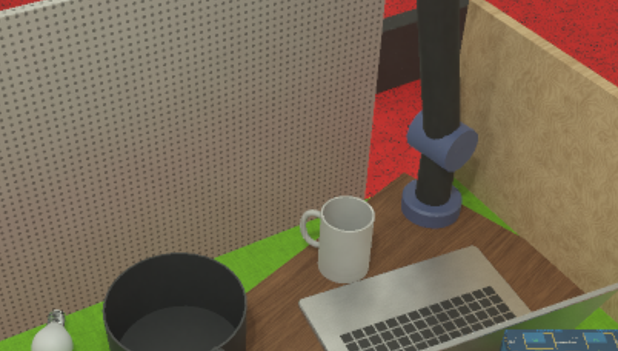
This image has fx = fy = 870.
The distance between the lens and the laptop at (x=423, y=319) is 4.4 feet.
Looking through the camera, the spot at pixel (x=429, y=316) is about 4.4 feet away.
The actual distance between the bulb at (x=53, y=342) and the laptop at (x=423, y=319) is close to 1.8 feet.
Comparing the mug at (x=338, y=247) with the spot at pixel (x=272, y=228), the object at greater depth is the spot at pixel (x=272, y=228).
